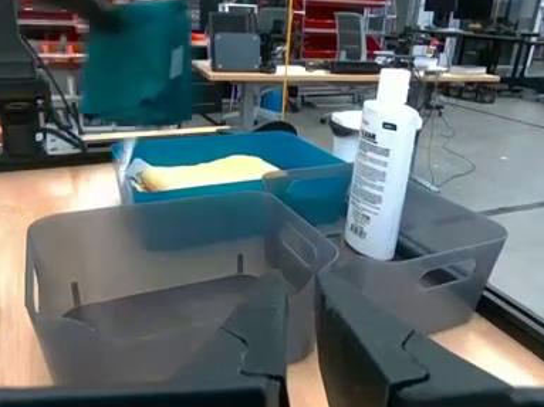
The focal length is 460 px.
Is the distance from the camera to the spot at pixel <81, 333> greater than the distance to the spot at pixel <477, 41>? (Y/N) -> N
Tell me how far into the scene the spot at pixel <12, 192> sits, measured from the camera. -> ~592 millimetres
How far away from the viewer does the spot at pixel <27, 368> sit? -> ~308 millimetres
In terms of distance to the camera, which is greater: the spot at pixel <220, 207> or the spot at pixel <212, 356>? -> the spot at pixel <220, 207>
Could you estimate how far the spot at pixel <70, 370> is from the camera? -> ~246 millimetres
